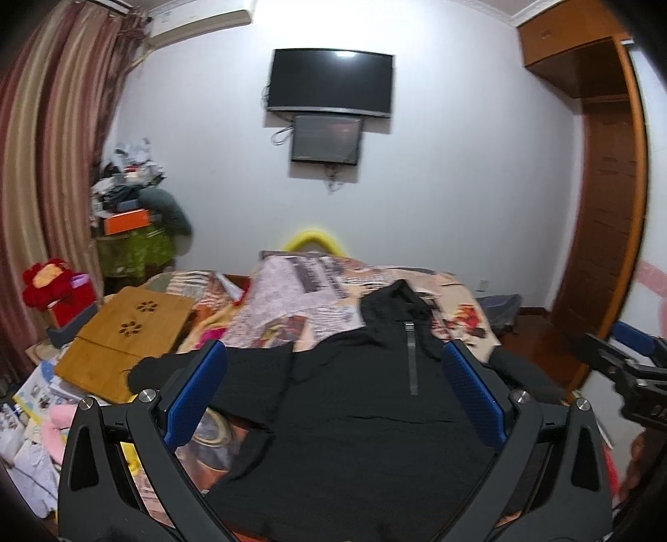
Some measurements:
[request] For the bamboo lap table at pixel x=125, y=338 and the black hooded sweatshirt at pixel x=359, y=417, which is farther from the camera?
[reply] The bamboo lap table
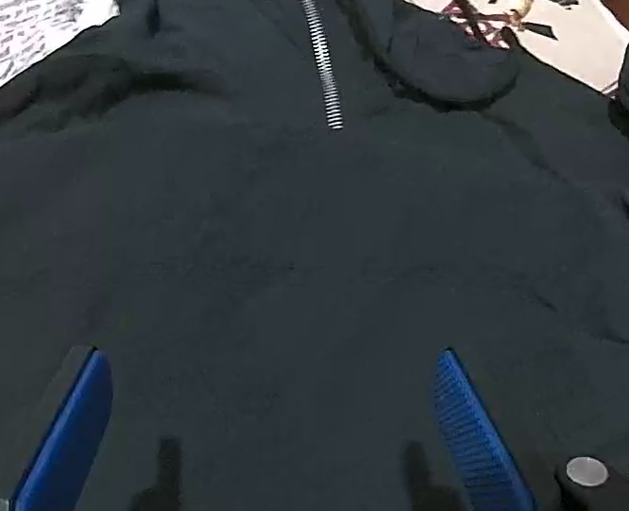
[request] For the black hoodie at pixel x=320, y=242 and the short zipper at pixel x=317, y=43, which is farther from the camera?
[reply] The short zipper
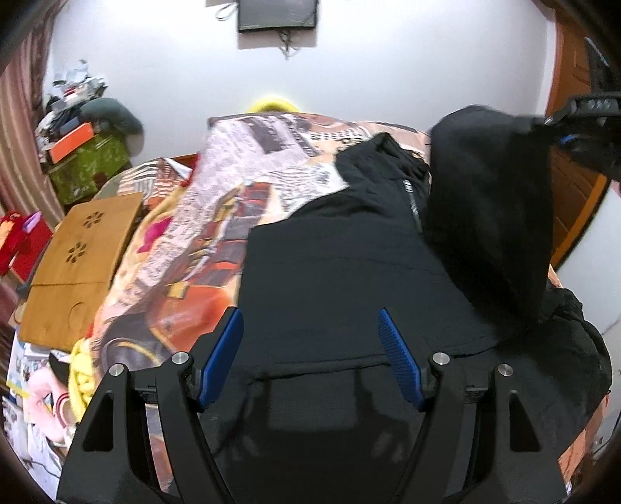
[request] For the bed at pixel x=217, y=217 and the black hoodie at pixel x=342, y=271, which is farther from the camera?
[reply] The bed
